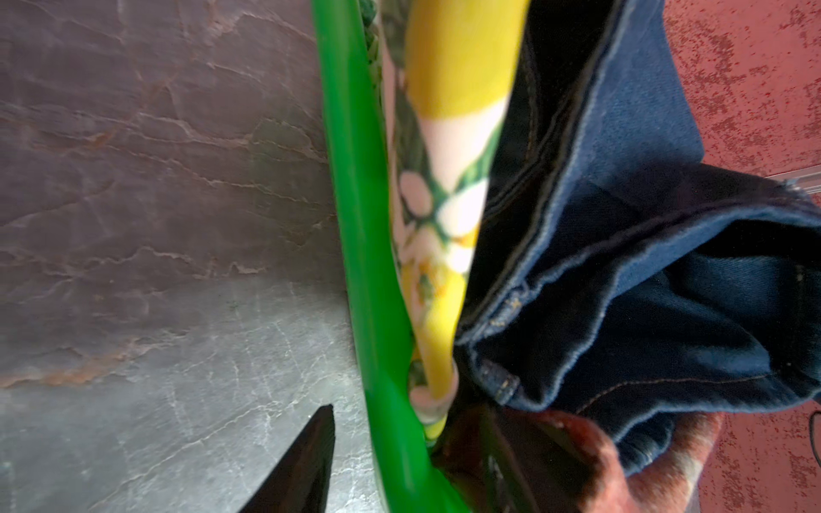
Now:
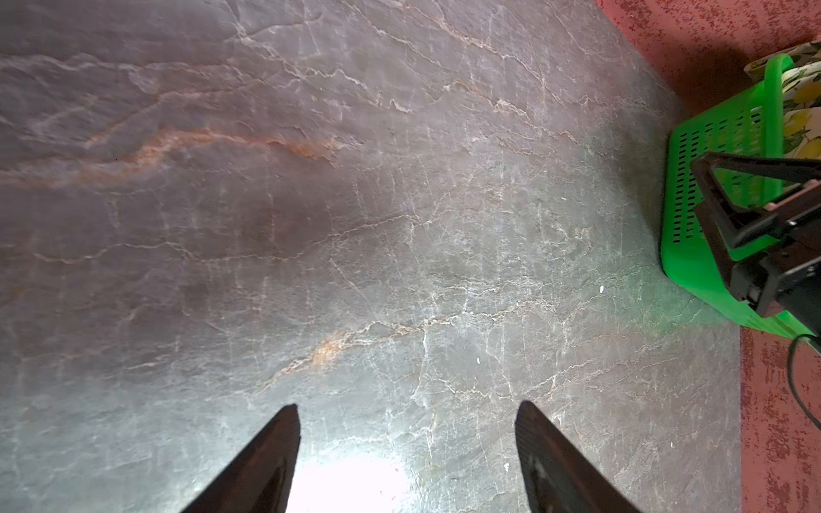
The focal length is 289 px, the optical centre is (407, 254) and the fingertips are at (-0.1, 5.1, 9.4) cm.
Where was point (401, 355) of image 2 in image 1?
out of view
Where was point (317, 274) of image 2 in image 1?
out of view
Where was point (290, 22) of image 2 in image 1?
[56, 205]
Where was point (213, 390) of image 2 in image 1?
out of view
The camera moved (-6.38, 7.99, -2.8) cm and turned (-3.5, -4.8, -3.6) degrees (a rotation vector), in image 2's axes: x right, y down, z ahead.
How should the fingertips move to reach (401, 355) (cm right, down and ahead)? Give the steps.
Same point in image 1: out of view, so can't triangulate
Depth ≈ 17.4 cm
Right of the camera ≈ -0.4 cm
Down from the camera ≈ 5.7 cm
From the fingertips = (right, down, depth) - fingertips = (-0.4, 5.7, 17.4) - (-0.1, 5.1, 9.4) = (-0.3, 0.6, 8.0) cm
If I closed now, would that point be between the fingertips? no
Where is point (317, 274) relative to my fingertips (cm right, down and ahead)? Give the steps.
Same point in image 1: out of view, so can't triangulate
Depth ≈ 15.2 cm
Right of the camera = (x - centre x) · depth / focal length = (317 - 407) · 15.2 / 289 = -4.7 cm
Down from the camera = (y - centre y) · depth / focal length = (274 - 254) · 15.2 / 289 = 1.1 cm
From the fingertips = (right, down, depth) - fingertips = (-4.7, 1.1, 15.2) - (-0.1, 5.1, 9.4) = (-4.6, -4.0, 5.8) cm
If I closed now, would that point be between the fingertips? no
